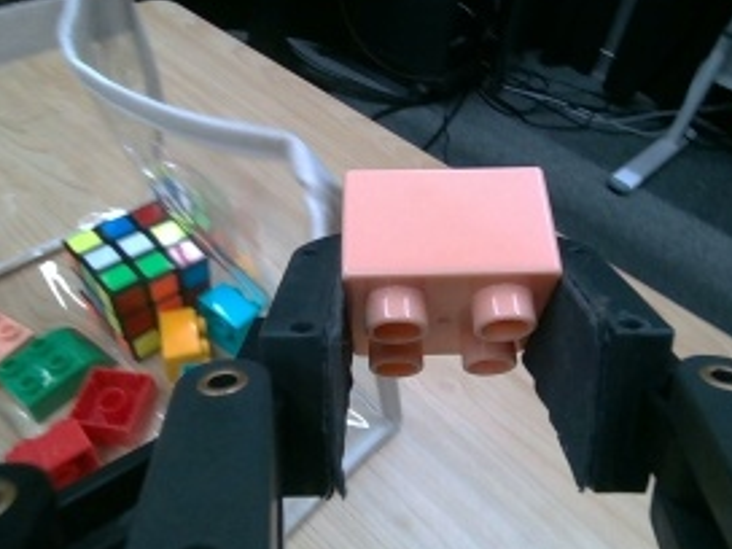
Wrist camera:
The colour cube at (141,265) stays where it is. Does the salmon-pink toy brick at (450,248) need to be moved left or right to reach it?
left
Robot gripper fingers open to 6.4 cm: is the salmon-pink toy brick at (450,248) narrow enough to fit between them? Return a boolean.
True
Destination is the colour cube at (141,265). Moving the salmon-pink toy brick at (450,248) there: closer to the camera or farther from the camera?
farther
